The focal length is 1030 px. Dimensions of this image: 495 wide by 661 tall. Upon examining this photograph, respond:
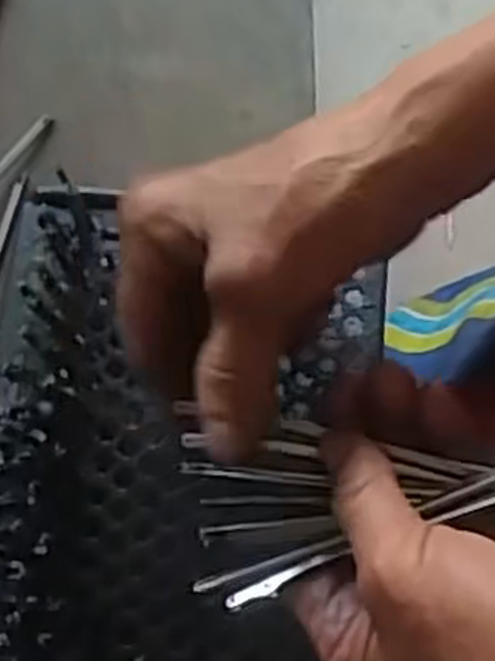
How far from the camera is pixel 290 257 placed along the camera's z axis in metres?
0.300

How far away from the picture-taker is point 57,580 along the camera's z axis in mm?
371

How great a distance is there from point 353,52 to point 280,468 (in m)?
0.868

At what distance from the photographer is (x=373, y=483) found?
302 mm

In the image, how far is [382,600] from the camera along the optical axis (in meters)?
0.282

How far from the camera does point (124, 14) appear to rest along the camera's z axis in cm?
53.5

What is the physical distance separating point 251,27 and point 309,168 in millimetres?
255

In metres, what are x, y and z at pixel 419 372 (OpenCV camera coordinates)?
(0.084, 0.020, 0.497)

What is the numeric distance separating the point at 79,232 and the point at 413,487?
0.170 m

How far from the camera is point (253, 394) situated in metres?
0.313

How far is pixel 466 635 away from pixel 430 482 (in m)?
0.070

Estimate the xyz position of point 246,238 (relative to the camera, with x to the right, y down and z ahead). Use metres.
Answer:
(0.000, -0.027, 0.300)

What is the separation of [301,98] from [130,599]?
0.264 meters

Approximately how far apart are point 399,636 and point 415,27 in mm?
951

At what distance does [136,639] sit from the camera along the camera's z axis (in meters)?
0.363

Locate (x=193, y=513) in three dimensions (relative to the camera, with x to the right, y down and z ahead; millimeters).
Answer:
(-19, 67, 378)

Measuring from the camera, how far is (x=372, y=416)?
32.7 centimetres

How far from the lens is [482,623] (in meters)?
0.263
